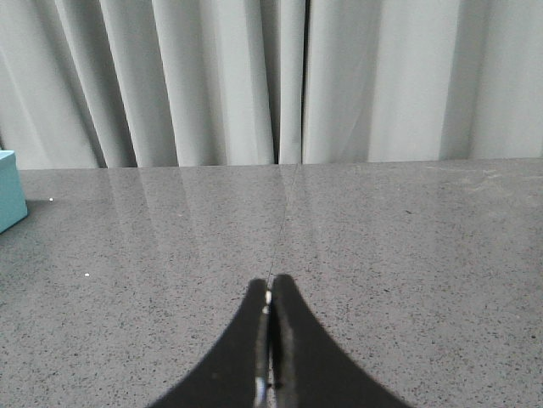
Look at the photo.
depth reading for the spot at pixel x=162, y=28 - 697 millimetres
camera range to the spot at pixel x=258, y=234 - 543 millimetres
the spot at pixel x=268, y=345/the spot at pixel x=51, y=78 farther from lens - the spot at pixel x=51, y=78
estimated depth of the spot at pixel x=86, y=352 - 379 millimetres
